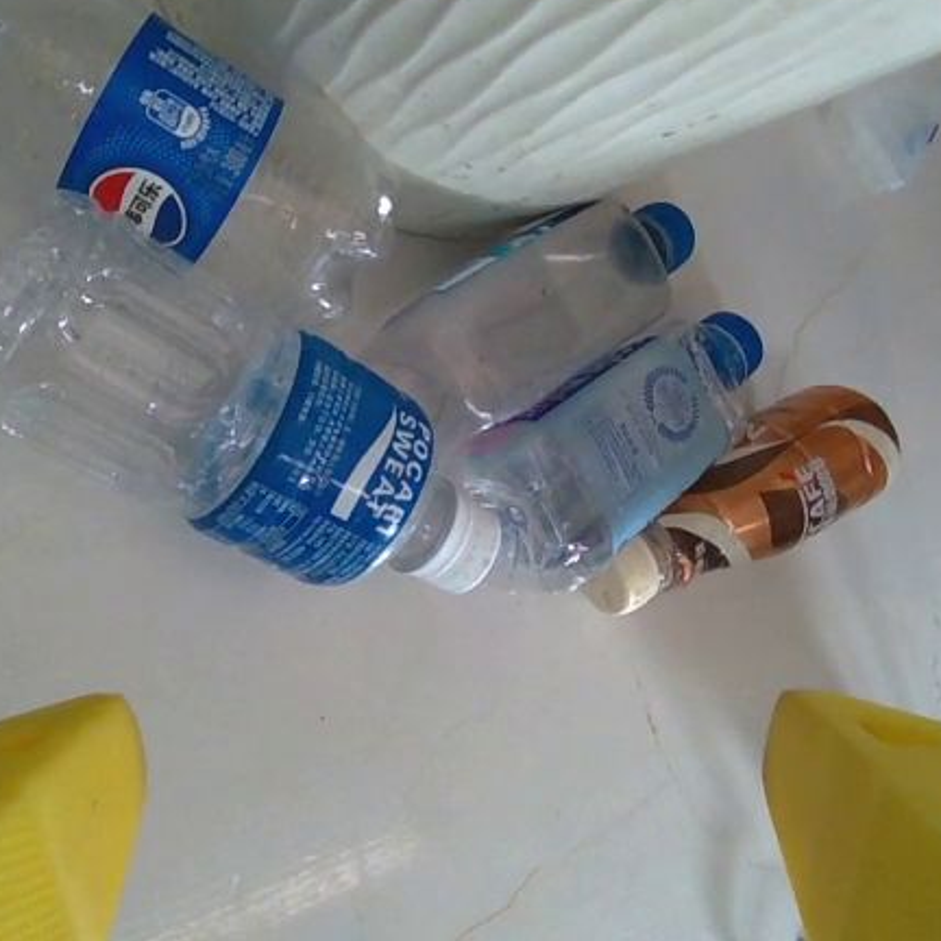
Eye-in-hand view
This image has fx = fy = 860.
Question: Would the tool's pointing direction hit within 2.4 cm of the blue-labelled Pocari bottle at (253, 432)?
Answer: No

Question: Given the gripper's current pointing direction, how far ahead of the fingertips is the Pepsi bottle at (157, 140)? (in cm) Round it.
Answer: Approximately 16 cm

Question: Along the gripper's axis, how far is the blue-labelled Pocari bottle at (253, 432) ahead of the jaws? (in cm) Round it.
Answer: Approximately 12 cm

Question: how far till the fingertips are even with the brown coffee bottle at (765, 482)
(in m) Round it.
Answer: Approximately 0.23 m

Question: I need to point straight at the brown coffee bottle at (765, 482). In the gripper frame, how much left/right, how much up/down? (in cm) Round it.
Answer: Right 13 cm, then down 10 cm

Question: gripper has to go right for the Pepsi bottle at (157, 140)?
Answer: No

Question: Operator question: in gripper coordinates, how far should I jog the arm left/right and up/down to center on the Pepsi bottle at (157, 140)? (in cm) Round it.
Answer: Left 7 cm, then up 4 cm

